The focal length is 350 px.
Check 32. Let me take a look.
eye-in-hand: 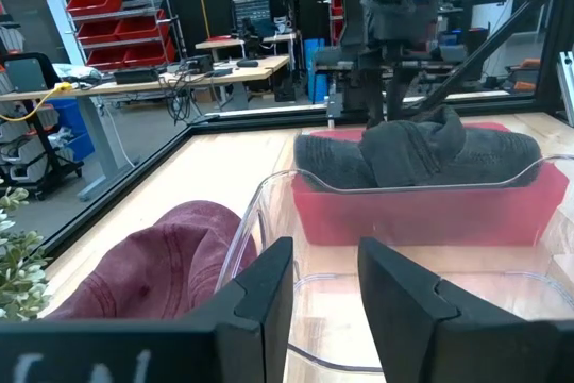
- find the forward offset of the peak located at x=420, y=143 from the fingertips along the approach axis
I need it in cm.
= 22.7
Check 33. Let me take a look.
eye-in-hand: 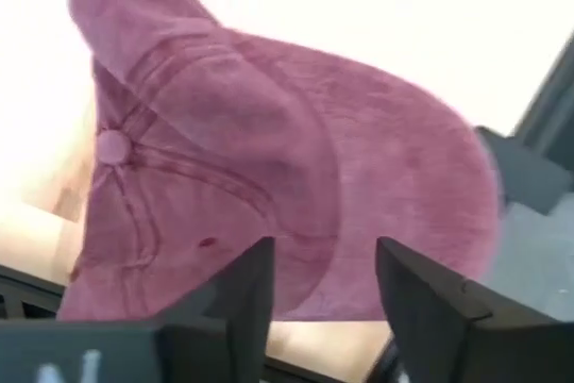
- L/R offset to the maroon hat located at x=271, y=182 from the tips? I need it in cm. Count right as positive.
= -2.2
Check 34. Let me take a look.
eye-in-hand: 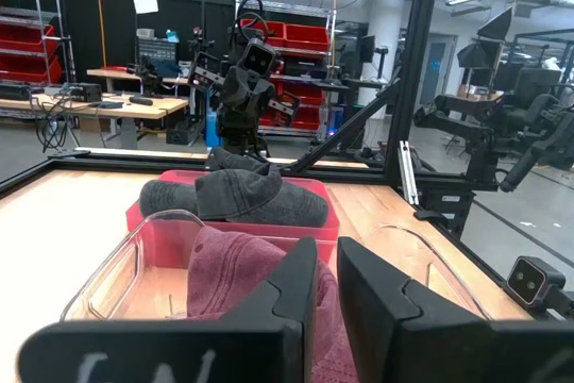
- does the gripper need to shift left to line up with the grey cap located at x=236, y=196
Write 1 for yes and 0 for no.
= 1
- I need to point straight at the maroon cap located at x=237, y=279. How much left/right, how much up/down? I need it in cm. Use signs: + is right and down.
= -5.6, 9.6
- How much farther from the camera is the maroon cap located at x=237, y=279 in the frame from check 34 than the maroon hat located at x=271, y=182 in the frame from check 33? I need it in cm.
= 10.7
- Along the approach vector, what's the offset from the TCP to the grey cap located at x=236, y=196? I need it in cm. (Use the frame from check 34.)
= 29.6
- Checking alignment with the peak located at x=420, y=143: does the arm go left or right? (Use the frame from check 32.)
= right
